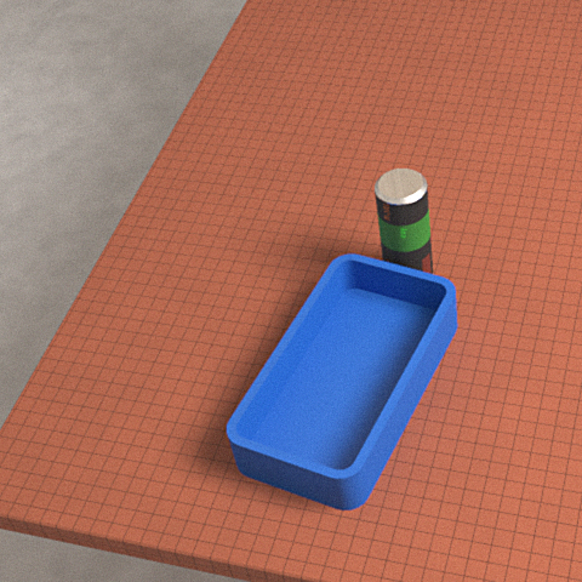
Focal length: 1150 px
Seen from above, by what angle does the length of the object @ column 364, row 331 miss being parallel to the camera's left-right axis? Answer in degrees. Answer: about 63 degrees
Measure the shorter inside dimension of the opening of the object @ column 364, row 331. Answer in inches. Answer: about 5 inches
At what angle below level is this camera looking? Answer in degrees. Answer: about 46 degrees
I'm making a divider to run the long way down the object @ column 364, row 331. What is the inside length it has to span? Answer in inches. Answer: about 10 inches
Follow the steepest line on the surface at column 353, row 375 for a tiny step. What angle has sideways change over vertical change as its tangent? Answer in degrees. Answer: about 90 degrees
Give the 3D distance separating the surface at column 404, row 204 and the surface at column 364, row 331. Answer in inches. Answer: about 6 inches
